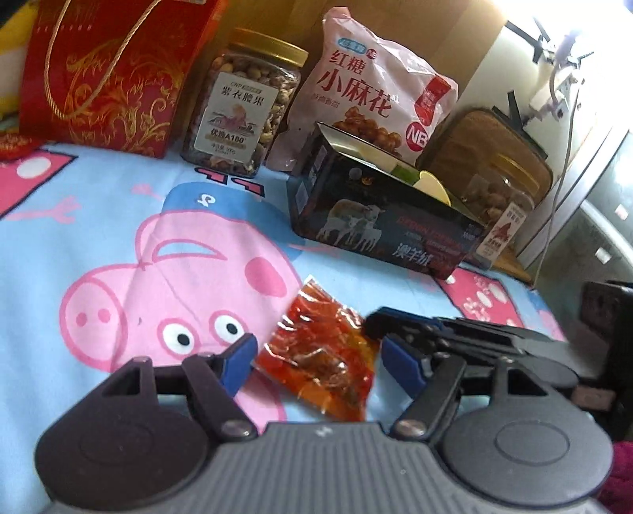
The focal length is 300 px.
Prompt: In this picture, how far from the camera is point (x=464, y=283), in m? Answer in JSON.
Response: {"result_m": 0.36}

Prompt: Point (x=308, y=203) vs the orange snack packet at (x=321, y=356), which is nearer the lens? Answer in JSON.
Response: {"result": "orange snack packet at (x=321, y=356)"}

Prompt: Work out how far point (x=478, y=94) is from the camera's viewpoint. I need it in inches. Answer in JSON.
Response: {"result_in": 15}

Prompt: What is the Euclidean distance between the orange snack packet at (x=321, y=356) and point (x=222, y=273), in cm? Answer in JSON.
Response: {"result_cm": 9}

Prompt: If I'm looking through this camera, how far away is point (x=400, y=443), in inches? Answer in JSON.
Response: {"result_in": 2}

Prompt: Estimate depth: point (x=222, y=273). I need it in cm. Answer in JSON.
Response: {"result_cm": 19}

